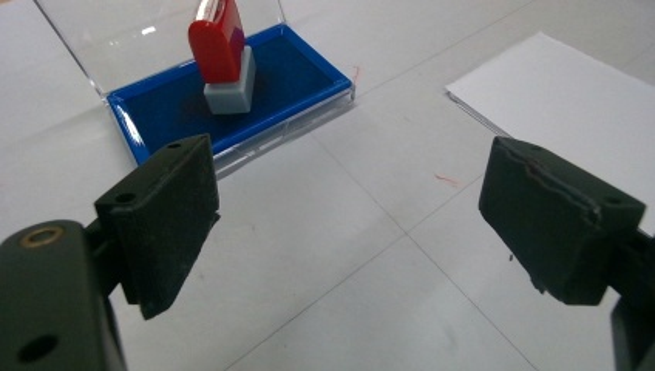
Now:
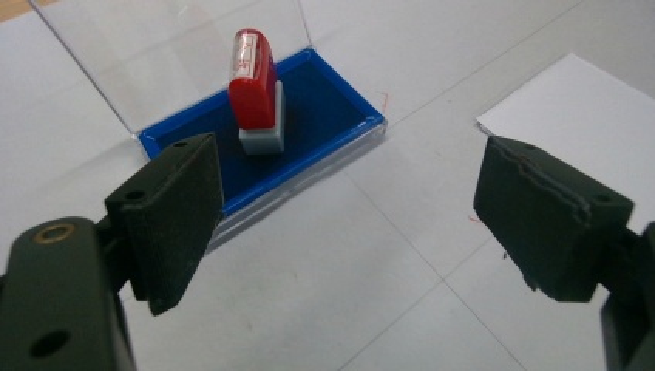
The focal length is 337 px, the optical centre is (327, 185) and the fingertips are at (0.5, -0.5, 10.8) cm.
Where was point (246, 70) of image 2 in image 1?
[207, 15]
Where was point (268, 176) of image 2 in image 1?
[231, 133]
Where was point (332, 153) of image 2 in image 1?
[299, 113]
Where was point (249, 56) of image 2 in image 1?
[211, 4]
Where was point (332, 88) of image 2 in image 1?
[303, 58]
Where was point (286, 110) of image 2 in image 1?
[255, 74]
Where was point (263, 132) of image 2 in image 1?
[227, 87]
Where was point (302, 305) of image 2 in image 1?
[258, 256]
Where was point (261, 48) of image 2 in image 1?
[226, 2]
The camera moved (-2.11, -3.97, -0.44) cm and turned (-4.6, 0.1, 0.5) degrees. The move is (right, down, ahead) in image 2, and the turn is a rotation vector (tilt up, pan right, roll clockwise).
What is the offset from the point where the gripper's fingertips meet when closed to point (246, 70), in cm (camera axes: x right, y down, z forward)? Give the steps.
Same point in image 1: (207, 15)
Lens distortion: small
Corrected for the turn = (207, 15) rotated by (4.6, -0.1, -0.5) degrees = (199, -19)
Parallax in y = -19 − 70 = -89 px
Pixels from centre = -19 − 185 = -204 px
Depth = (focal length × move down − pixels from centre × move ahead) ÷ parallax = (337 × (-3.97) − (-204) × (-0.44)) ÷ (-89) = (-1337.89 − 89.76) ÷ (-89) = -1427.65 ÷ (-89) = 16.0 cm
Right of the camera = (x − centre x) × depth ÷ focal length = (246 − 327) × 16.0 ÷ 337 = -3.8 cm
Down from the camera = (y − centre y) × depth ÷ focal length = (70 − 185) × 16.0 ÷ 337 = -5.5 cm
From the fingertips = (right, down, depth) − fingertips = (-3.8, -5.5, 16.0) − (0.5, -0.5, 10.8) = (-4.3, -5.0, 5.2) cm
If I closed now, would that point be between the fingertips? no
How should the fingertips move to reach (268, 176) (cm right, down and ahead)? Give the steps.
Same point in image 1: (231, 133)
Lens distortion: small
Corrected for the turn = (231, 133) rotated by (4.6, -0.1, -0.5) degrees = (228, 106)
Parallax in y = 106 − 176 = -70 px
Pixels from centre = 106 − 185 = -79 px
Depth = (focal length × move down − pixels from centre × move ahead) ÷ parallax = (337 × (-3.97) − (-79) × (-0.44)) ÷ (-70) = (-1337.89 − 34.76) ÷ (-70) = -1372.65 ÷ (-70) = 19.6 cm
Right of the camera = (x − centre x) × depth ÷ focal length = (268 − 327) × 19.6 ÷ 337 = -3.4 cm
Down from the camera = (y − centre y) × depth ÷ focal length = (176 − 185) × 19.6 ÷ 337 = -0.5 cm
From the fingertips = (right, down, depth) − fingertips = (-3.4, -0.5, 19.6) − (0.5, -0.5, 10.8) = (-3.9, 0.0, 8.8) cm
If I closed now, would that point be between the fingertips? no
